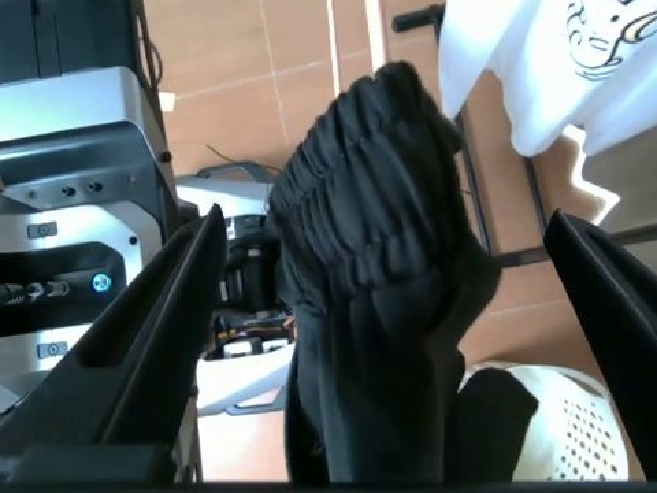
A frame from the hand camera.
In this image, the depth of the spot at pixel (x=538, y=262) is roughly 1.153 m.
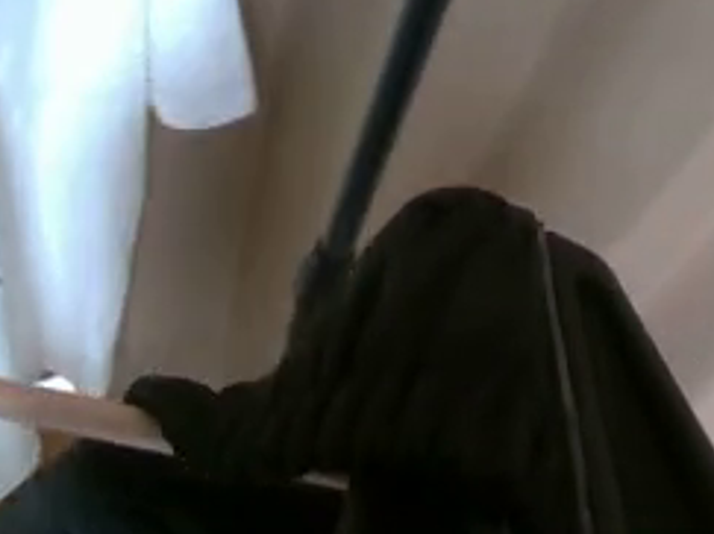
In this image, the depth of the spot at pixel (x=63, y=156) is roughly 0.731 m.
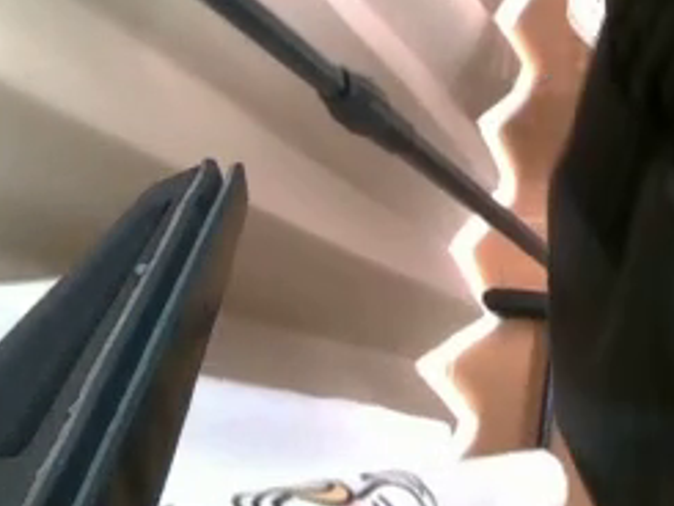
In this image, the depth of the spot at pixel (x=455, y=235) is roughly 1.327 m.
